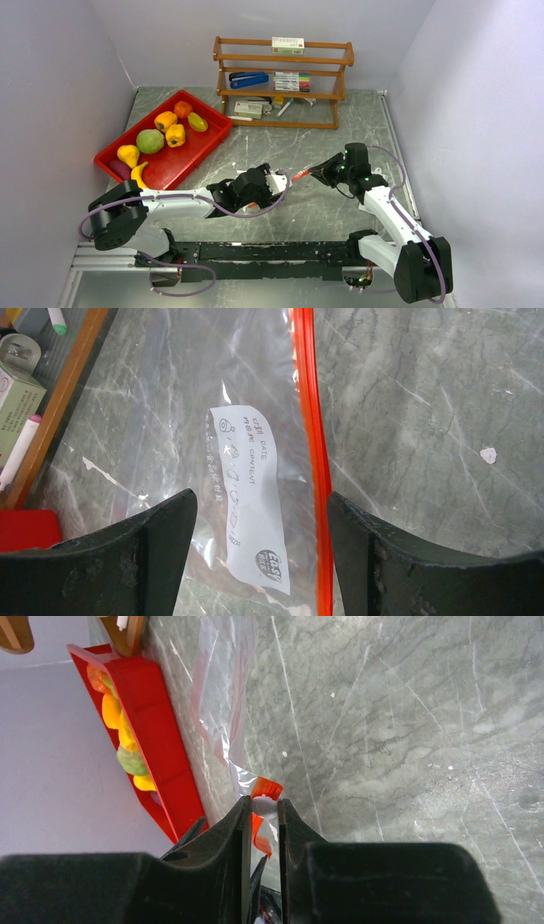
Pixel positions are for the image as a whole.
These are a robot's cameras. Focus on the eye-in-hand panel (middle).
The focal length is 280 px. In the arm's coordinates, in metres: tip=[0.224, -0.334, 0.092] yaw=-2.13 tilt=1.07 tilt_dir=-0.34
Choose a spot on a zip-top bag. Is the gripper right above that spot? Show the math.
Zip-top bag: at (179, 424)
Spot straight below the gripper: (301, 498)
Error right in the image ≈ -0.125 m
Error up in the image ≈ 0.074 m
Image right, in the arm's axes = (cos(yaw), sin(yaw)) = (cos(-2.13), sin(-2.13)) = (-0.531, -0.848)
Image up, in the arm's axes = (-sin(yaw), cos(yaw)) = (0.848, -0.531)
Move = error right · image right + error up · image up = -0.125 · (-0.531, -0.848) + 0.074 · (0.848, -0.531) = (0.129, 0.067) m
Target = tip + move = (0.224, -0.334) + (0.129, 0.067) = (0.353, -0.267) m
Length of the move = √(0.129² + 0.067²) = 0.145 m
Lined up (within 0.02 m)? 0.145 ≥ 0.02, so no
